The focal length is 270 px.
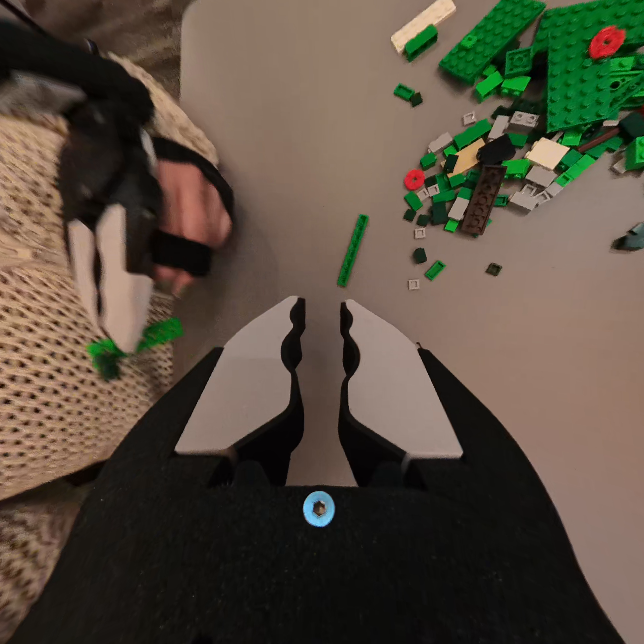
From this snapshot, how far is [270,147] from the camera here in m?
0.273

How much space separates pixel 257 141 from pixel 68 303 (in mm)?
229

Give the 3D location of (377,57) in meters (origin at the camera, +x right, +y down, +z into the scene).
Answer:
(0.048, -0.232, 0.237)

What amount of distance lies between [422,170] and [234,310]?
0.219 meters

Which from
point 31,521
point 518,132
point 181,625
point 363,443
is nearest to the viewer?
point 181,625

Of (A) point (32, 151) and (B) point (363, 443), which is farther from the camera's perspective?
(A) point (32, 151)

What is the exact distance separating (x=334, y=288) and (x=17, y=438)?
0.262 meters

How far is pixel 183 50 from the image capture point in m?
0.311

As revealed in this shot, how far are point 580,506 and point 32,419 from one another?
0.397 meters

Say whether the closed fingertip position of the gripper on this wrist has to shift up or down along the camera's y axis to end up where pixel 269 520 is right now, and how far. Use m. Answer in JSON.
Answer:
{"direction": "down", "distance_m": 0.044}

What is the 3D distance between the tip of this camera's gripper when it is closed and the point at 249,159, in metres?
0.224

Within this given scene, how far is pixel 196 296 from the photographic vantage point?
0.304m

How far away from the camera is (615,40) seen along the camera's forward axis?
16.5 cm

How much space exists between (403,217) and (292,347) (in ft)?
0.589

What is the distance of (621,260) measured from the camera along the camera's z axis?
182 millimetres

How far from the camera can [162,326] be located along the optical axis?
0.207 m

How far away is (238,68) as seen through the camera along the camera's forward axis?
0.286 metres

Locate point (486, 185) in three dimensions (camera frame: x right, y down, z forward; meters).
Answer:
(0.121, -0.101, 0.200)

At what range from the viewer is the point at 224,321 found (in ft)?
0.956

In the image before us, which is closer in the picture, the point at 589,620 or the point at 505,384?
the point at 589,620

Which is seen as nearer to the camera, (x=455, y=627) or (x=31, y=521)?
(x=455, y=627)

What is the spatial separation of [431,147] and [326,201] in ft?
0.309

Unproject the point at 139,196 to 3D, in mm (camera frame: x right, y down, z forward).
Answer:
(-103, -71, 152)

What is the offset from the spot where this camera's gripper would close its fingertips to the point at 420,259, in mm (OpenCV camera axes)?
(79, -41, 74)

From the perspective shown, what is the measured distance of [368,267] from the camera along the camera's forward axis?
24.0cm

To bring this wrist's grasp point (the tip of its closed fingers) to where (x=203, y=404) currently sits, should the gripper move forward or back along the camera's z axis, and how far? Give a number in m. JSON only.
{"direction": "back", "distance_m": 0.070}

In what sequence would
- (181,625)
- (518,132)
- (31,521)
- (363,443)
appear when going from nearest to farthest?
(181,625)
(363,443)
(518,132)
(31,521)
